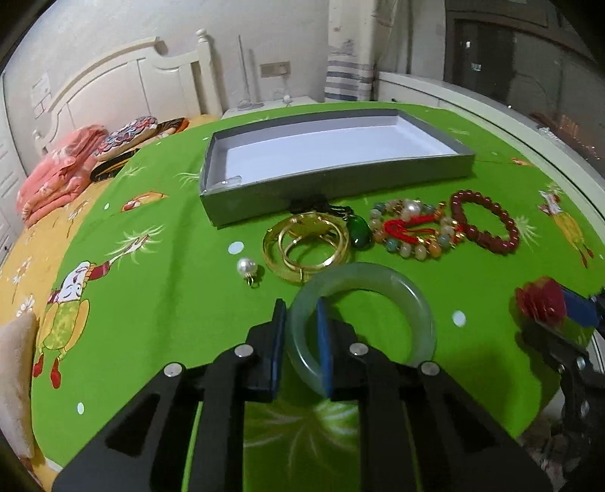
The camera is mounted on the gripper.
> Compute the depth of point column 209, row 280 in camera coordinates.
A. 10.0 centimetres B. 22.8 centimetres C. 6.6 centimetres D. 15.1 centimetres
D
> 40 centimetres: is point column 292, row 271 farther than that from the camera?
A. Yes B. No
B
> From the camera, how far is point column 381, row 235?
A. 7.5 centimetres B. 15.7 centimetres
B
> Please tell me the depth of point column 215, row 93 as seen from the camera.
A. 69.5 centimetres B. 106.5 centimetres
B
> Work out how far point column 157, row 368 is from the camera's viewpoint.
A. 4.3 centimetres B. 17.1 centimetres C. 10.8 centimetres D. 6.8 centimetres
C
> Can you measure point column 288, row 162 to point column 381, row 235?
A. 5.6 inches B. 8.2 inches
A
